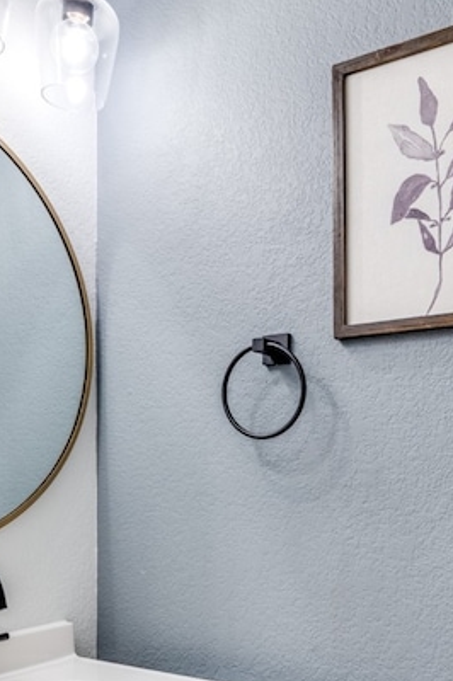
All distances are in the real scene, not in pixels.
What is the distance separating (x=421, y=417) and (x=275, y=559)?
335 mm

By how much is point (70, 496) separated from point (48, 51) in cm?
75

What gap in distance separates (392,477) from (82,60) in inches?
33.2

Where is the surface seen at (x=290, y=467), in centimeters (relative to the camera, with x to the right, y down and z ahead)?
(10, 20, 127)

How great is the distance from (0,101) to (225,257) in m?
0.46

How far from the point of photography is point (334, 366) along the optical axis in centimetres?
124

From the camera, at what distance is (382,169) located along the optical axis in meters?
1.23

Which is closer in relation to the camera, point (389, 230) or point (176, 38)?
point (389, 230)

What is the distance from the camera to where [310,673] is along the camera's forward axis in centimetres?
120

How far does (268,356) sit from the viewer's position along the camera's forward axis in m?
1.29

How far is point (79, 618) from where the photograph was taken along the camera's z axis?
1.46 m

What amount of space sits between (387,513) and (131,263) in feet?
2.21

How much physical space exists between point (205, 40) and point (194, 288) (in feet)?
1.40

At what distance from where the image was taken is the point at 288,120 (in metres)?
1.35

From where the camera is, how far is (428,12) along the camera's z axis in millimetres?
1226

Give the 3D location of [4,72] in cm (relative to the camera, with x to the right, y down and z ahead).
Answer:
(-37, -44, 145)

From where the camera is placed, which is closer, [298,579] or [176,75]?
[298,579]

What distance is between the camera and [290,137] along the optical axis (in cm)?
135

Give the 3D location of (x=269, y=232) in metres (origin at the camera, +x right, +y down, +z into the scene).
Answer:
(0.07, -0.17, 1.35)

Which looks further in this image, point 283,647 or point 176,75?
point 176,75

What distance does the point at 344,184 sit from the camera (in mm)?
1252
